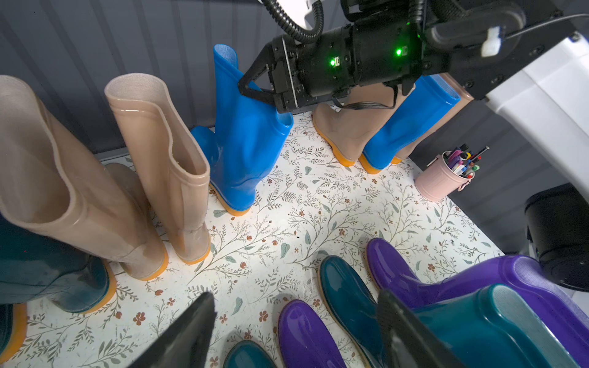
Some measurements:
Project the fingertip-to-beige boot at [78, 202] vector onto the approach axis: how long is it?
71 millimetres
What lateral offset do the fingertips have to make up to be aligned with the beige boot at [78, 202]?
164 millimetres left
